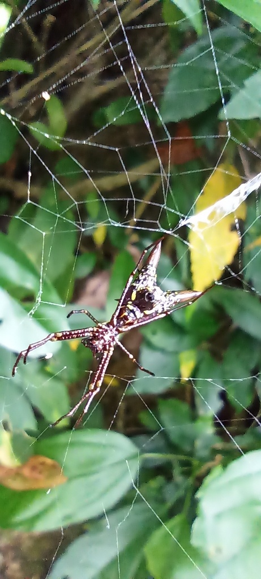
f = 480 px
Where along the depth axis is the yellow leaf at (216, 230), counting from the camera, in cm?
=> The camera is 18 centimeters from the yellow leaf at (216, 230).
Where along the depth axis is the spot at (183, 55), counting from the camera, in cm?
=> The camera is 16 centimeters from the spot at (183, 55).
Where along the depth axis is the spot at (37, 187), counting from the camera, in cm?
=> The camera is 19 centimeters from the spot at (37, 187).
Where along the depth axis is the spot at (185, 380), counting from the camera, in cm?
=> The camera is 20 centimeters from the spot at (185, 380).
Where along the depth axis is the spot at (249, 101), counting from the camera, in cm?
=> The camera is 15 centimeters from the spot at (249, 101).
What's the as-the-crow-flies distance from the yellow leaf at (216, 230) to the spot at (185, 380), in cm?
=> About 6 centimeters, straight-line.
